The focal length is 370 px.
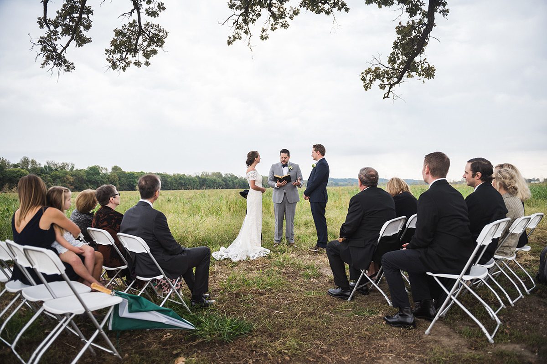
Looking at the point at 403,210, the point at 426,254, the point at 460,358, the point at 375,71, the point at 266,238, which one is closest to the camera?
the point at 460,358

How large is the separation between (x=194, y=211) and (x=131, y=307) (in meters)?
7.53

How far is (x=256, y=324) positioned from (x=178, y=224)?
5600mm

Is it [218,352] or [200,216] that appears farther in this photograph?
[200,216]

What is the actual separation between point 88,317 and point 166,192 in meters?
14.7

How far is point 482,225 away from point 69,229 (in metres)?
4.67

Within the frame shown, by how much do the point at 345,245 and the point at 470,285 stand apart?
1.64 m

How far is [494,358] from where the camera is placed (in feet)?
10.9

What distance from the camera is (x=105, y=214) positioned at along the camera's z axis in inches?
189

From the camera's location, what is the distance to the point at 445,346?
366 centimetres

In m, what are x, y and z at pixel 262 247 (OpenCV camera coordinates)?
(-0.23, 1.42, 8.03)

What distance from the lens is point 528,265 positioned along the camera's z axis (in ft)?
22.2

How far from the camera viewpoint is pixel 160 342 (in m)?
3.77

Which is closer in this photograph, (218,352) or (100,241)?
(218,352)

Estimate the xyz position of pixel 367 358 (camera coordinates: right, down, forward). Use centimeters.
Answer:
(88, 165, 350)

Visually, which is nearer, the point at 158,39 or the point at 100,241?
the point at 100,241

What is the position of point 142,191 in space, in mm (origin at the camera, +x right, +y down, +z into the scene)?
(-1522, 109, 4340)

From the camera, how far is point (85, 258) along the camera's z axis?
420 centimetres

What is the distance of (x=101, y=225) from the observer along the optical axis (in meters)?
4.76

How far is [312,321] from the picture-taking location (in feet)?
14.1

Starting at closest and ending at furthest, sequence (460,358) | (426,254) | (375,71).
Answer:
1. (460,358)
2. (426,254)
3. (375,71)

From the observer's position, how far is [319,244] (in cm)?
837

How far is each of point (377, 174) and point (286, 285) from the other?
2.20m
